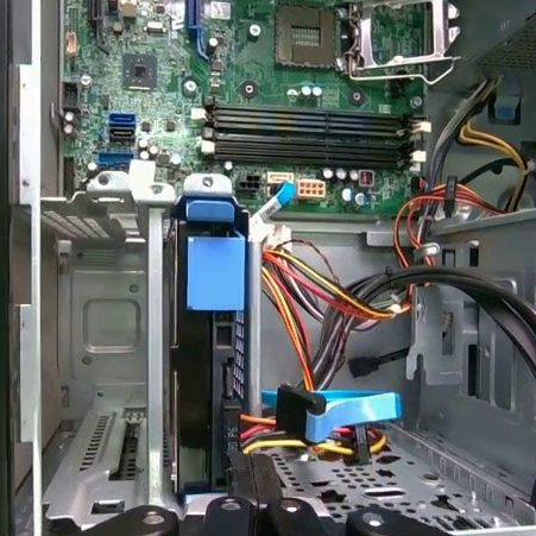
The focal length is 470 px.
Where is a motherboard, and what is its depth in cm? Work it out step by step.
Position in the image: (237, 89)
Endpoints: (62, 95), (421, 111)
Size in pixels = sqrt((421 - 62)^2 + (111 - 95)^2) = 359 px
Real size ≈ 23.9 cm
Distance from the camera = focal length * real size / size in pixels = 470 * 23.9 / 359 = 31.3 cm
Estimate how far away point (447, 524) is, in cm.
19.2
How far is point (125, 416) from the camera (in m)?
0.29
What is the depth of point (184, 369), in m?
0.17
